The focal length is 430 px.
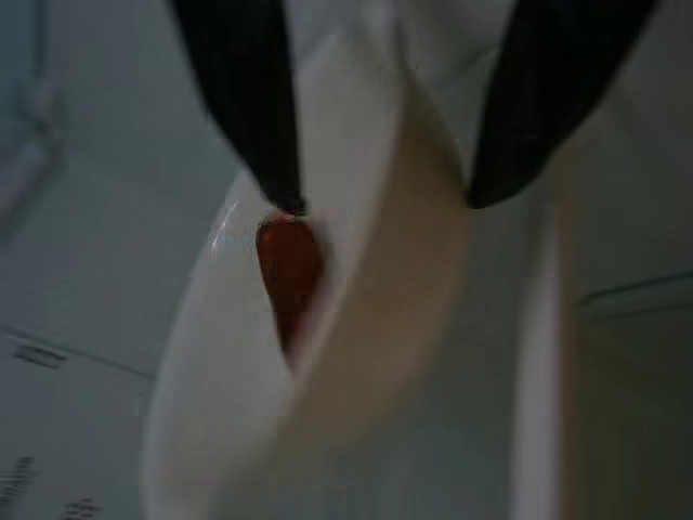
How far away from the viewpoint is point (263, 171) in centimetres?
8.2

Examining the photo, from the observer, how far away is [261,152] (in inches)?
3.07

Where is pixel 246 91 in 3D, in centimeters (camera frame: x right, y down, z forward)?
(-1.6, -2.8, 6.9)

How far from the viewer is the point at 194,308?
247mm

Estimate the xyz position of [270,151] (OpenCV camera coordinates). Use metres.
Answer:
(-0.014, -0.021, 0.079)

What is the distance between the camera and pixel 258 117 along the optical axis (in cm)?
7.3

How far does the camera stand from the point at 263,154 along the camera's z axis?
3.09 inches

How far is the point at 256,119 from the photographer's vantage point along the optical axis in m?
0.073

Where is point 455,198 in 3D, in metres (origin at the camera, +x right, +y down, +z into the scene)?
(0.022, -0.014, 0.090)

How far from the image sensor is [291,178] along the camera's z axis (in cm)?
8.4

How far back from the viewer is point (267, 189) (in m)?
0.087

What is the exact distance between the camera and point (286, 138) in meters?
0.080
